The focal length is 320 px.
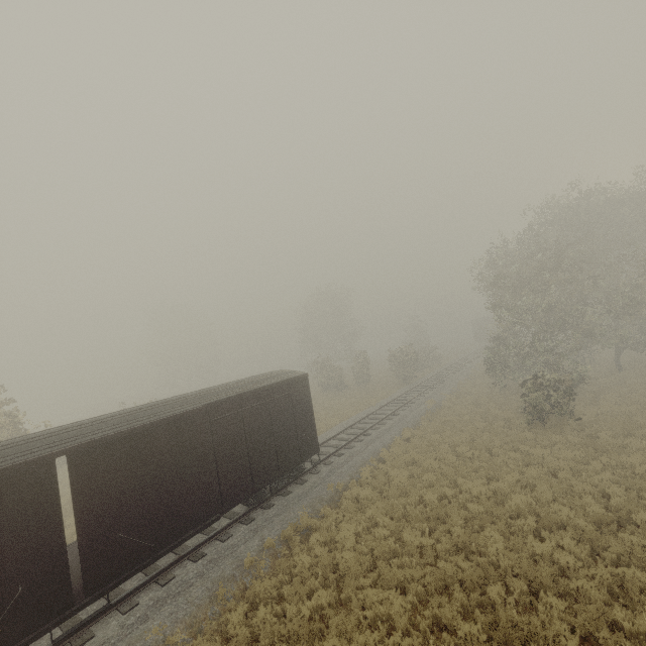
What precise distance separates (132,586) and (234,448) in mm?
4571

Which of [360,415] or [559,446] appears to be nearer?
[559,446]

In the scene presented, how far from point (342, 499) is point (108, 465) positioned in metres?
8.65

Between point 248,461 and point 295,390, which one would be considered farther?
point 295,390

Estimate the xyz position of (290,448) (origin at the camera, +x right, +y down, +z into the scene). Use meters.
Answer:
(-1.36, 5.22, 13.43)

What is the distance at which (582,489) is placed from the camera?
11.0m

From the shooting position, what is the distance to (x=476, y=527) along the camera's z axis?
1049cm

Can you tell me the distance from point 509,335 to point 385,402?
11091 millimetres

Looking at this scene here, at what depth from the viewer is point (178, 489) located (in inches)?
376

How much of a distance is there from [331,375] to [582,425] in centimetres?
2396

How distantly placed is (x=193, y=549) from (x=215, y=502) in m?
1.83

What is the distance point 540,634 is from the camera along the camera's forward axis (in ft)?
21.4

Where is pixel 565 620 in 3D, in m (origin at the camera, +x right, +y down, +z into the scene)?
(5.25, 6.42, 6.98)

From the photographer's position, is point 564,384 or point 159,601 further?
point 564,384

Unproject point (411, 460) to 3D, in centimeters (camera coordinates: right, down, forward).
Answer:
(438, 682, 1600)

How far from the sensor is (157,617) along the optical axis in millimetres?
8430

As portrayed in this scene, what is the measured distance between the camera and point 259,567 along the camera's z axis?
32.7ft

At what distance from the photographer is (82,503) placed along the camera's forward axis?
25.3ft

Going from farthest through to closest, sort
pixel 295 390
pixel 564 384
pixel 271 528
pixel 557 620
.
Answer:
pixel 564 384, pixel 295 390, pixel 271 528, pixel 557 620

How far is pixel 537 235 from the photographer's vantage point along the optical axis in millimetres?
22469

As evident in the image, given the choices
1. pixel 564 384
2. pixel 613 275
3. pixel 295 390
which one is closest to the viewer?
pixel 295 390

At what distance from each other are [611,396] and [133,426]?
1011 inches
